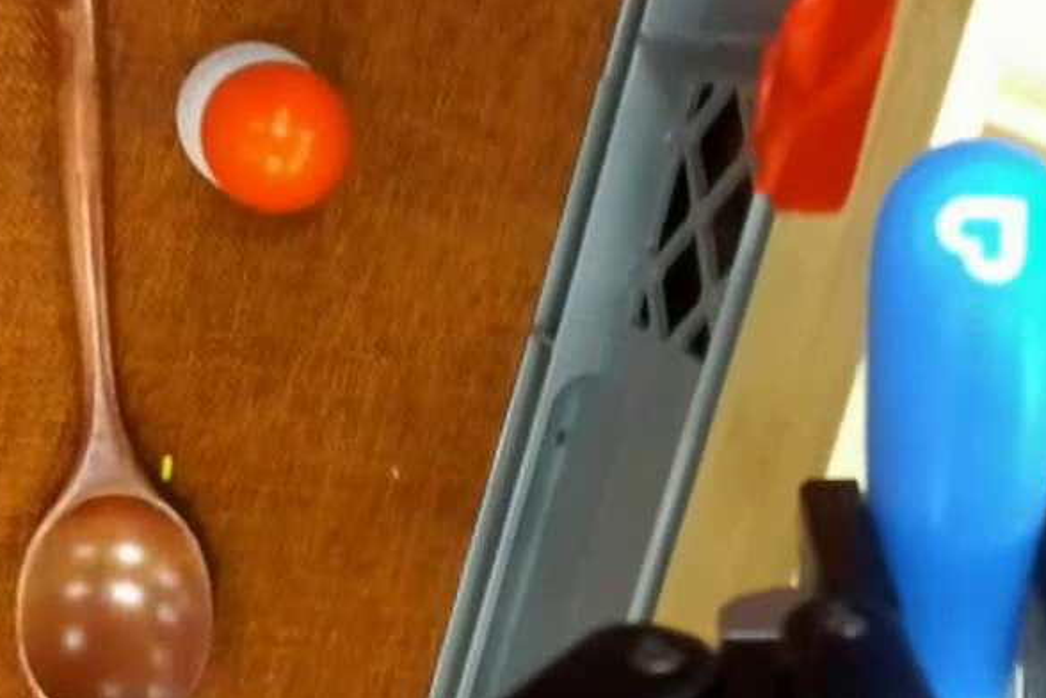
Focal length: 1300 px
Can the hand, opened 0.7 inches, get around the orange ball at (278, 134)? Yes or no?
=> No.
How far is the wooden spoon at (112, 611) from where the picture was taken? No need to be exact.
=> 12 inches.
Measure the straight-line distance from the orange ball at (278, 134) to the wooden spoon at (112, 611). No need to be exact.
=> 5 inches.
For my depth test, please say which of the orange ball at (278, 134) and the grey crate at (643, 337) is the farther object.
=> The grey crate.
